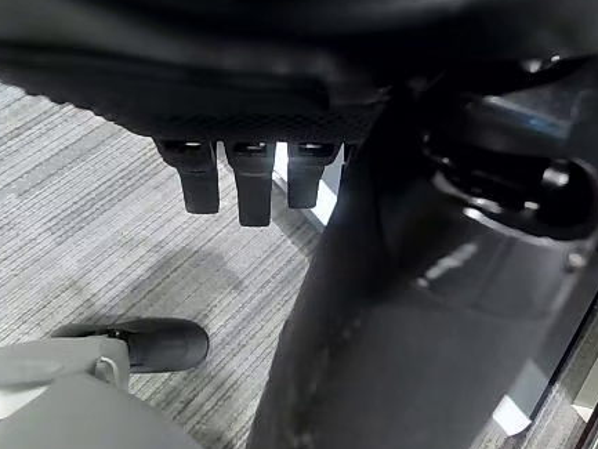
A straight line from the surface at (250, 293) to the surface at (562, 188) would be 60cm long.
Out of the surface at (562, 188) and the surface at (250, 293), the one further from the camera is the surface at (250, 293).
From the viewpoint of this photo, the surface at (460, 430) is 8cm away.
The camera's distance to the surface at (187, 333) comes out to 56cm.
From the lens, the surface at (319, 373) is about 8cm away.
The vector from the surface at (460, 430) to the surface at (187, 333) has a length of 53cm.
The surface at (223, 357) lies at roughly 62cm from the camera.
